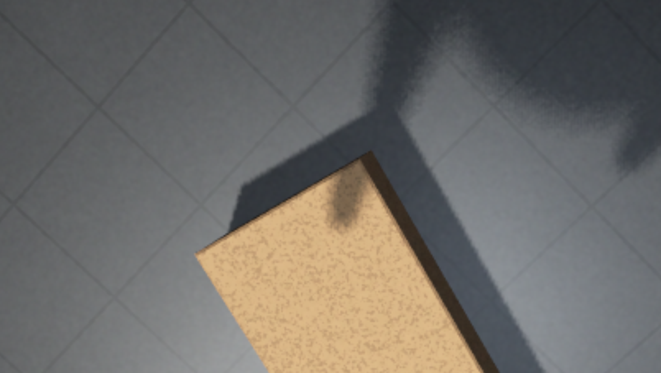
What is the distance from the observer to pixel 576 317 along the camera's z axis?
0.763 ft

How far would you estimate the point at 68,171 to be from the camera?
0.825 ft

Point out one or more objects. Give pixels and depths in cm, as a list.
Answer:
- box [385,372]: 21.0 cm

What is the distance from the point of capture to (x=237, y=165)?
0.797ft

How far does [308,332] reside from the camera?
212mm

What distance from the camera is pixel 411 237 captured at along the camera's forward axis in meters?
0.216
